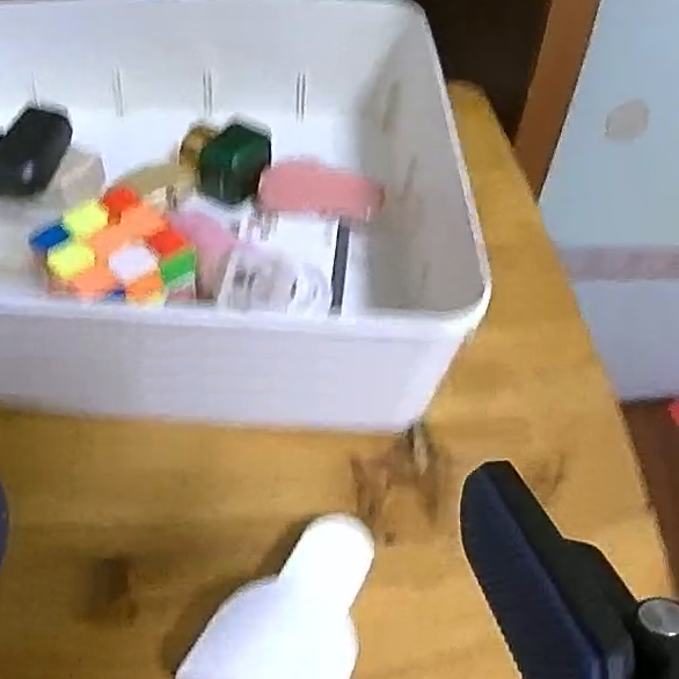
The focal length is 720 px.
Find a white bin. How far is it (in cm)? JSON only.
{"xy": [344, 79], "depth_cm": 42.1}
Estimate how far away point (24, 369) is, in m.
0.28
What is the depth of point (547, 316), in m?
0.34
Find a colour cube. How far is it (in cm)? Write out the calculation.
Position in the image: (112, 246)
Endpoints: (52, 290), (174, 229)
Size in pixels = √((174 - 52)² + (290 - 229)²) = 136 px
Physical size ≈ 5.7 cm
Distance from the camera = focal length × physical size / size in pixels = 720 × 5.7 / 136 = 30.2 cm
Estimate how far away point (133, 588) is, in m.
0.26
